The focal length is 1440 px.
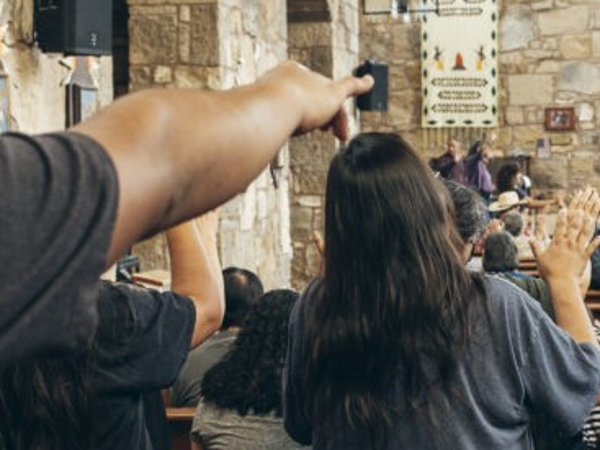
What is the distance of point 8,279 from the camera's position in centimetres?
76

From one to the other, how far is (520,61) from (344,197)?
12.3 metres

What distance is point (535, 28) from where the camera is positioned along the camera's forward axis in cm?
1397

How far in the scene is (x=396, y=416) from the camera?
6.46 feet

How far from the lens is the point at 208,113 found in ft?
2.90

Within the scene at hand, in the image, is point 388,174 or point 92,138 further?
point 388,174

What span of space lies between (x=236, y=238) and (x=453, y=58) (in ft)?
20.9

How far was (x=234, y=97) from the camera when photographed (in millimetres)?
930

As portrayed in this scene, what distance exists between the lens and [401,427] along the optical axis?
197 cm

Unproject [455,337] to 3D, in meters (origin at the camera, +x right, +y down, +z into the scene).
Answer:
(0.21, 0.15, 1.95)

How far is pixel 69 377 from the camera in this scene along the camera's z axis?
1930 mm

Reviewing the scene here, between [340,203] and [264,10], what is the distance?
6936 millimetres

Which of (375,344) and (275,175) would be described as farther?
(275,175)

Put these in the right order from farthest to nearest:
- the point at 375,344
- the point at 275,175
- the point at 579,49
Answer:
the point at 579,49, the point at 275,175, the point at 375,344

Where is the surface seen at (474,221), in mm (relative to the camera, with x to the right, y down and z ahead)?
(380, -7, 3106)

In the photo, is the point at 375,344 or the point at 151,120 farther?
the point at 375,344

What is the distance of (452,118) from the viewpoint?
46.0 ft

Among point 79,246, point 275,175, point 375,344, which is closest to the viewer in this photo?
point 79,246

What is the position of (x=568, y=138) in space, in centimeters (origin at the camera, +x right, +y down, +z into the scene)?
(262, -85, 1387)

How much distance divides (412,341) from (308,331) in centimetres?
21

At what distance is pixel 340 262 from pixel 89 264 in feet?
3.99

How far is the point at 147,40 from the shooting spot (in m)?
7.89

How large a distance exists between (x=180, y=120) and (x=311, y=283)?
4.78 ft
